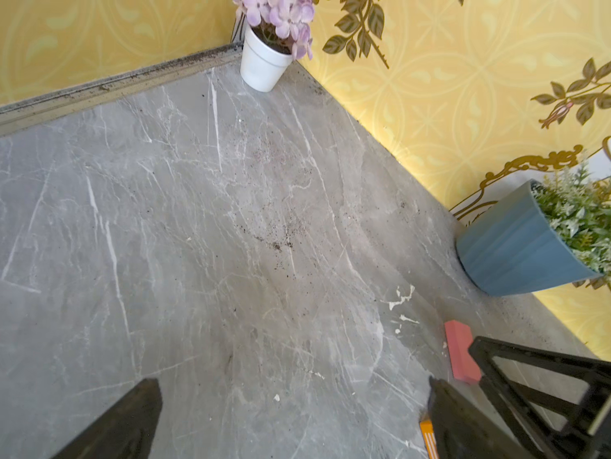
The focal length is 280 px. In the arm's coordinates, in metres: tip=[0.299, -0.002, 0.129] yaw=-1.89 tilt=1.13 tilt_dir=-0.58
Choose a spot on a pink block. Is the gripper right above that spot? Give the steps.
Pink block: pixel (465, 370)
Spot straight below the gripper: (202, 415)
Gap right in the picture: about 0.281 m
Gap up in the picture: about 0.045 m
Picture right, in the arm's axes = (cos(yaw), sin(yaw)) = (cos(-1.89), sin(-1.89)) = (-0.314, -0.949)
Picture up, in the arm's axes = (-sin(yaw), cos(yaw)) = (0.949, -0.314)
Move = gap right * picture right + gap up * picture up = 0.281 * (-0.314, -0.949) + 0.045 * (0.949, -0.314) = (-0.046, -0.281) m
New position = tip + move = (0.299, -0.002) + (-0.046, -0.281) = (0.253, -0.283) m
Length of the move = sqrt((-0.046)^2 + (-0.281)^2) = 0.285 m
Lined up (within 0.02 m)? 0.285 >= 0.02, so no
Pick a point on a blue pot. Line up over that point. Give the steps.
Blue pot: pixel (515, 255)
Spot straight below the gripper: (202, 415)
Gap right in the picture: about 0.354 m
Gap up in the picture: about 0.170 m
Picture right, in the arm's axes = (cos(yaw), sin(yaw)) = (cos(-1.89), sin(-1.89)) = (-0.314, -0.949)
Picture up, in the arm's axes = (-sin(yaw), cos(yaw)) = (0.949, -0.314)
Move = gap right * picture right + gap up * picture up = 0.354 * (-0.314, -0.949) + 0.170 * (0.949, -0.314) = (0.050, -0.389) m
New position = tip + move = (0.299, -0.002) + (0.050, -0.389) = (0.349, -0.391) m
Length of the move = sqrt(0.050^2 + (-0.389)^2) = 0.392 m
Lined up to begin with (within 0.02 m)? 0.392 >= 0.02, so no
